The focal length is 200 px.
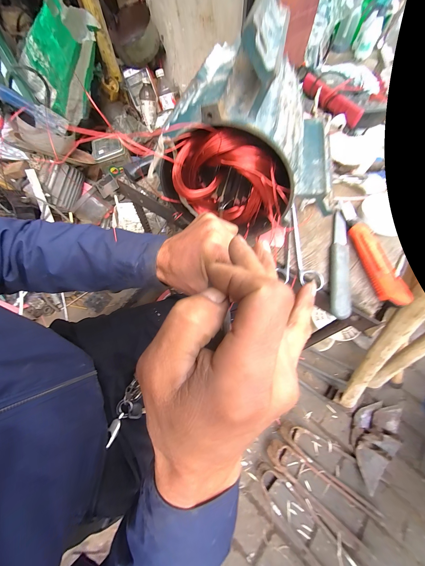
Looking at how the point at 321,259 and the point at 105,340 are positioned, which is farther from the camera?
the point at 105,340

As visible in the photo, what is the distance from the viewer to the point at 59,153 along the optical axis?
69.6 cm

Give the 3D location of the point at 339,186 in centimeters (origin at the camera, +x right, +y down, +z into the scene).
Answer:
(24.8, -19.0, 39.8)

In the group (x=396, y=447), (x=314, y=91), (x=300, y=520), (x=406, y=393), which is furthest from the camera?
(x=406, y=393)

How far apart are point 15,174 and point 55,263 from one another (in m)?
0.811

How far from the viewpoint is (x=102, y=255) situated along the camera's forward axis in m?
0.231

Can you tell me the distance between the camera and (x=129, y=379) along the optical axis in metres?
0.432

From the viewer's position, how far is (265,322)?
0.290 feet

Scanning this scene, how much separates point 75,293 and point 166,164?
28.55 inches

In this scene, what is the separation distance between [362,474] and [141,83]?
1.813m

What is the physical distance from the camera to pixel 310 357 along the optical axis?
40.26 inches

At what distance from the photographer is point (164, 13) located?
694mm

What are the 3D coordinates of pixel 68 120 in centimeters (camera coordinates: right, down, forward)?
(-53.3, -60.1, 73.0)

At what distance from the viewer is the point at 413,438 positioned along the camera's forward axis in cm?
91.6

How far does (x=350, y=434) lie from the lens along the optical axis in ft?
2.943

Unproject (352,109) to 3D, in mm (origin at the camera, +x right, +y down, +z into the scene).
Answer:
(262, -326, 378)

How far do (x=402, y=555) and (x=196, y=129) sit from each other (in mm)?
1491

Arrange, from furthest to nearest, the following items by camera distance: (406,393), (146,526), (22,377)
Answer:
(406,393) > (22,377) > (146,526)

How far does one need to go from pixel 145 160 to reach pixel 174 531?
0.493 metres

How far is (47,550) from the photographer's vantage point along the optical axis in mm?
169

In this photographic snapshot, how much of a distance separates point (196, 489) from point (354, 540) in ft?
3.760

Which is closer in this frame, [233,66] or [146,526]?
[146,526]
